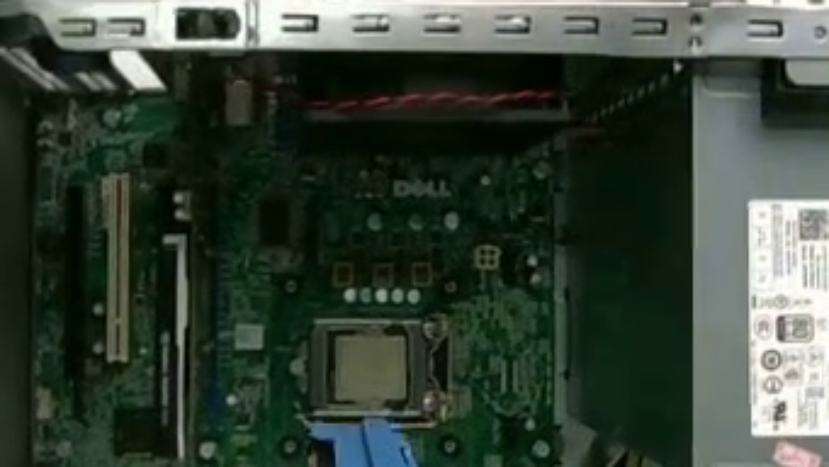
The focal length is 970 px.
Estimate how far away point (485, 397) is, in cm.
45.4
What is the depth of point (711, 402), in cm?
31.4
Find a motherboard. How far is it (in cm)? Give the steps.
Location: (244, 285)
Endpoints: (36, 347), (556, 351)
Span in the image = √((556 - 36)² + (351 - 347)²) = 520 px
True span ≈ 24.4 cm
Distance from the camera = focal length · true span / span in the image = 970 · 24.4 / 520 = 45.5 cm
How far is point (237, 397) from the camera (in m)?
0.449
